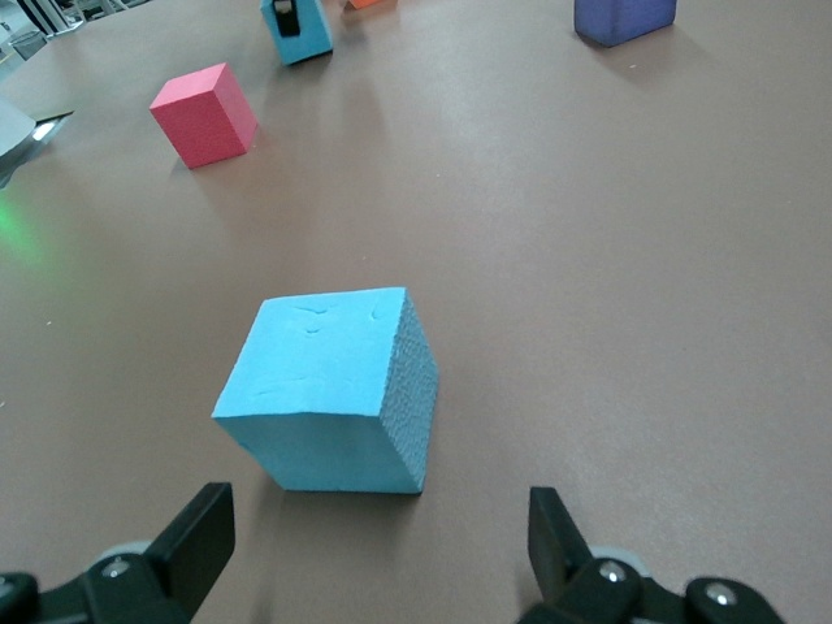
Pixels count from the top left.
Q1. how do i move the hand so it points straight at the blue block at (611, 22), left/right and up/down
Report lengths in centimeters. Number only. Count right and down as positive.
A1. (17, -26)

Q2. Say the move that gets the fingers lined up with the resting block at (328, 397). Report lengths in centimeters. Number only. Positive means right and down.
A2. (-2, -3)

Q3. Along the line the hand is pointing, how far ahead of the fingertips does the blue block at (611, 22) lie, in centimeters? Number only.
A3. 26

